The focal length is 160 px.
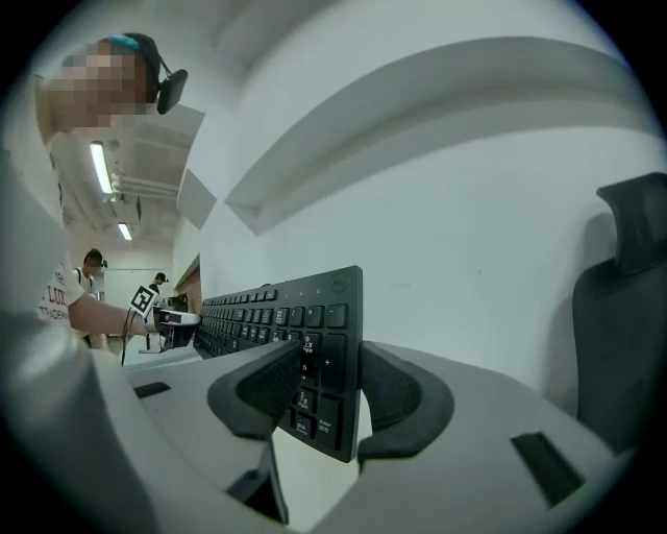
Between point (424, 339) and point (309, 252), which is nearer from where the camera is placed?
point (424, 339)

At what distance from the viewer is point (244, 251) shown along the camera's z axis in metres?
0.655

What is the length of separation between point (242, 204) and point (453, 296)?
0.865m

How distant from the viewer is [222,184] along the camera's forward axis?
0.558 m

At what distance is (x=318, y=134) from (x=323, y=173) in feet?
0.423

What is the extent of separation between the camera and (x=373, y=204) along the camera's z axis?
1.283 feet

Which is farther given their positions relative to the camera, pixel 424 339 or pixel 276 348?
pixel 424 339

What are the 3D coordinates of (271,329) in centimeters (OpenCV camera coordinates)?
(-5.3, 5.7, 12.5)

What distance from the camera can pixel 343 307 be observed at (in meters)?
0.107

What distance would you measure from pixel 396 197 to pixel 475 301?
29.7cm

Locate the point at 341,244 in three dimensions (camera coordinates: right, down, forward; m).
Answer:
(0.025, -0.053, 0.445)

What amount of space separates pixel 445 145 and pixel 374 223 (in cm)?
27.0

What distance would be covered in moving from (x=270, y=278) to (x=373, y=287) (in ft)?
1.456

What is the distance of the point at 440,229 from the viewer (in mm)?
301

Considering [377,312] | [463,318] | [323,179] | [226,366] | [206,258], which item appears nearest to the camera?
[226,366]

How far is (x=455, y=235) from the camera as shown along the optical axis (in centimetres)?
28.2

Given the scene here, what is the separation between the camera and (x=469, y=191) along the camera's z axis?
260 millimetres

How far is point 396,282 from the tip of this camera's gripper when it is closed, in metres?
0.295

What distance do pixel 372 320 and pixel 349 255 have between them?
0.606 feet

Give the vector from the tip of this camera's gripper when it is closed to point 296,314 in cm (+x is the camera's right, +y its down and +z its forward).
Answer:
(-2.1, -1.3, 1.1)

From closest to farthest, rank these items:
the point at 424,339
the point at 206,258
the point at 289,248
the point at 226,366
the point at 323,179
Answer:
the point at 226,366 < the point at 424,339 < the point at 323,179 < the point at 289,248 < the point at 206,258

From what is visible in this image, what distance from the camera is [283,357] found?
85mm

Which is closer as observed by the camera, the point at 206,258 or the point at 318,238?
the point at 318,238

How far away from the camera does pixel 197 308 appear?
5.689ft

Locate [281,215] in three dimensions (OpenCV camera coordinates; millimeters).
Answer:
(-205, -193, 605)

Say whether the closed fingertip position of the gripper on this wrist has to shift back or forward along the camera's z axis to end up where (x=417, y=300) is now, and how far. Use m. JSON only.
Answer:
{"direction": "forward", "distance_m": 0.218}

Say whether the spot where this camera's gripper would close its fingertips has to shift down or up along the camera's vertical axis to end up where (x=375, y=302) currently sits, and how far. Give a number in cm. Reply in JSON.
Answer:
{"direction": "down", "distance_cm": 4.7}
